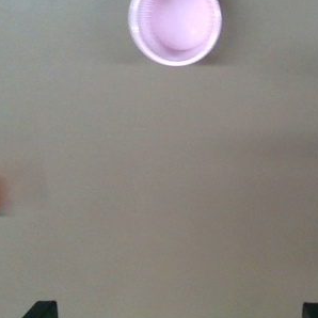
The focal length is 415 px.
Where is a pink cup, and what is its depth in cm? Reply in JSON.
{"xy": [174, 19], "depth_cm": 49.9}
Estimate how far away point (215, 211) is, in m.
0.596
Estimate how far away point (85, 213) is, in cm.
59.9
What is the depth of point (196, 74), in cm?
52.5
